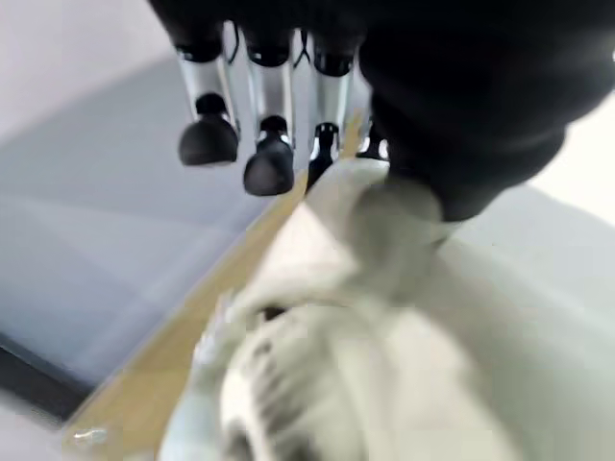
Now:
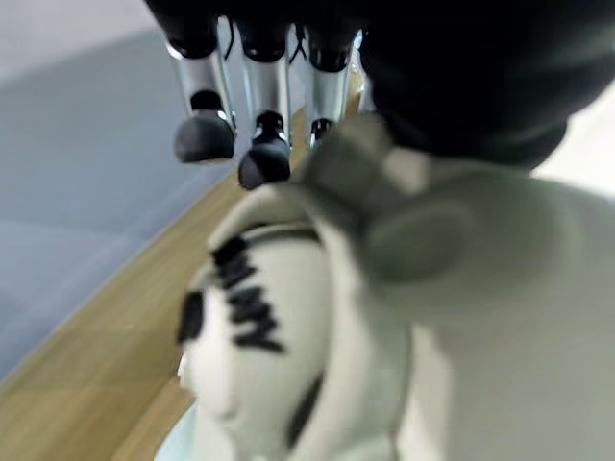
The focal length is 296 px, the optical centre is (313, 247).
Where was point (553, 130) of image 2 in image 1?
on the gripper
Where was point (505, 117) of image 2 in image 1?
on the gripper
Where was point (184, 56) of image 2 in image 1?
on the gripper
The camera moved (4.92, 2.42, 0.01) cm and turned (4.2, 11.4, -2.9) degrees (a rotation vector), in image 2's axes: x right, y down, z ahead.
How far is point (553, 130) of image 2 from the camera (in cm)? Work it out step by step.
Same point in image 1: it moves with the camera, so can't triangulate
Depth by eye: about 6.4 cm
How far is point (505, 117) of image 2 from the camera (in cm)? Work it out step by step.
Same point in image 1: it moves with the camera, so can't triangulate
Depth by eye: about 6.0 cm
